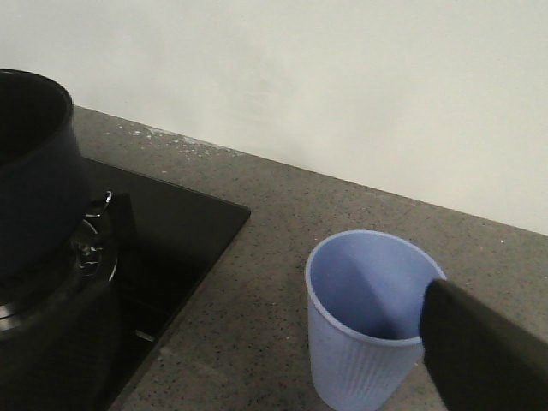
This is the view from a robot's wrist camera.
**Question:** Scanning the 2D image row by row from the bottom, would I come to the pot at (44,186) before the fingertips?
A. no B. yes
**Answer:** A.

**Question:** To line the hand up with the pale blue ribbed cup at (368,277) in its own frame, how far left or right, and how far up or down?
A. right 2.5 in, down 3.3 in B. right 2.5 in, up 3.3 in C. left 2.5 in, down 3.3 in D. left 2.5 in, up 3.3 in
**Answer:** A.

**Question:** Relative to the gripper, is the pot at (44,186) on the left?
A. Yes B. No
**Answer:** A.

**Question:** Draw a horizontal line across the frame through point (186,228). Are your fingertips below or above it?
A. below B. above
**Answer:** A.

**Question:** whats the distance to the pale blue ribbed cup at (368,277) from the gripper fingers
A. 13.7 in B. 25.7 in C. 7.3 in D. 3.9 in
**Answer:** C.

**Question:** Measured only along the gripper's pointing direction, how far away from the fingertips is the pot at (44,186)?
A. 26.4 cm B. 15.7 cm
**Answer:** B.

